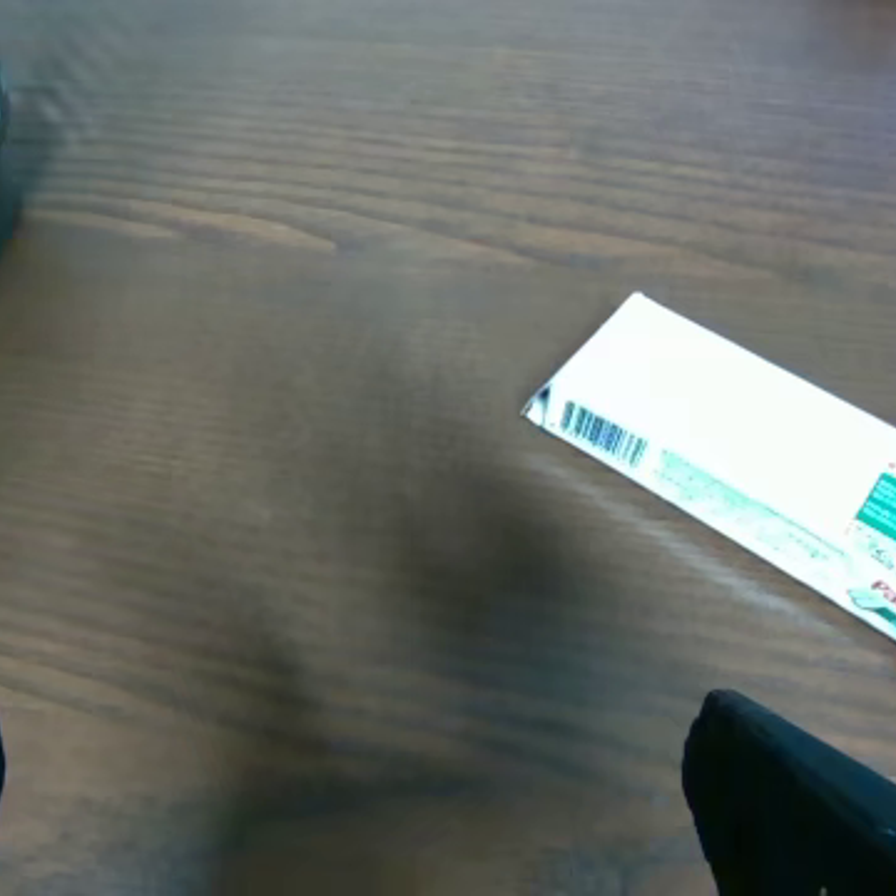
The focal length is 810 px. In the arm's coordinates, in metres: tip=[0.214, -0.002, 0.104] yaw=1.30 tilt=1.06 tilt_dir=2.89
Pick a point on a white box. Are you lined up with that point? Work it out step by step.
White box: at (792, 508)
Where the gripper would land, going straight down: (347, 865)
Error right in the picture ~ 0.116 m
Error up in the picture ~ 0.079 m
Picture right, in the arm's axes = (cos(yaw), sin(yaw)) = (cos(1.30), sin(1.30)) = (0.267, 0.964)
Picture up, in the arm's axes = (-sin(yaw), cos(yaw)) = (-0.964, 0.267)
Move = error right * picture right + error up * picture up = 0.116 * (0.267, 0.964) + 0.079 * (-0.964, 0.267) = (-0.045, 0.133) m
New position = tip + move = (0.214, -0.002) + (-0.045, 0.133) = (0.169, 0.131) m
Distance to move = sqrt((-0.045)**2 + 0.133**2) = 0.140 m
Lined up (within 0.02 m)? 0.140 >= 0.02, so no
